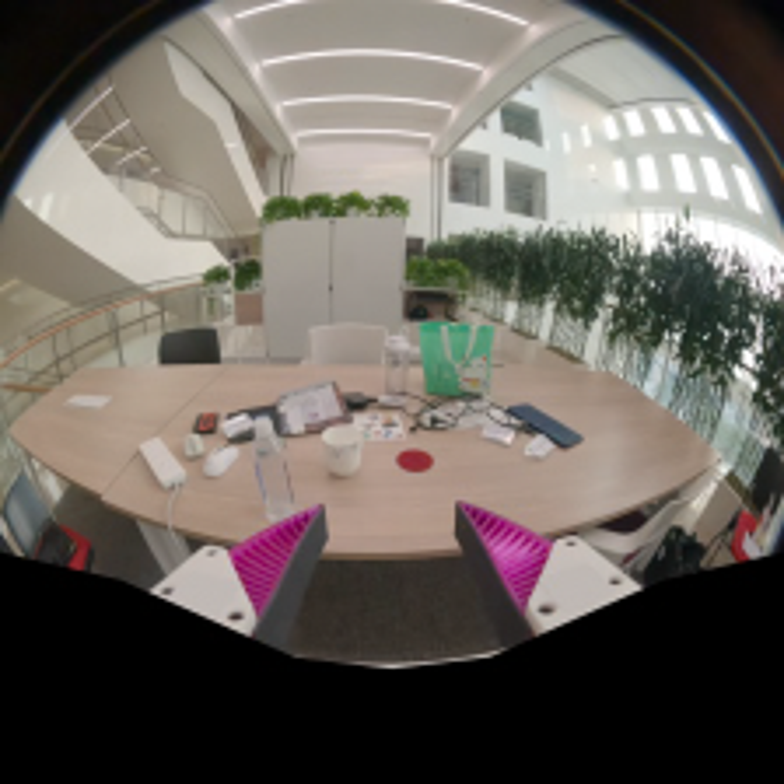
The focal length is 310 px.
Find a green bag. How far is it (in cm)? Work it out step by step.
Position in the image: (456, 358)
Edges: (421, 358), (491, 358)
Size in the image = 491 − 421 = 70 px
Real size ≈ 24.8 cm
Depth = focal length × real size ÷ size in the image = 310 × 24.8 ÷ 70 = 109.8 cm
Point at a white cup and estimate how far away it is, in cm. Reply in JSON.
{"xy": [341, 442], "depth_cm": 67.2}
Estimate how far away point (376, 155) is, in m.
5.887
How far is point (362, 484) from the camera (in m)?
0.647
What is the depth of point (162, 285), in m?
3.201
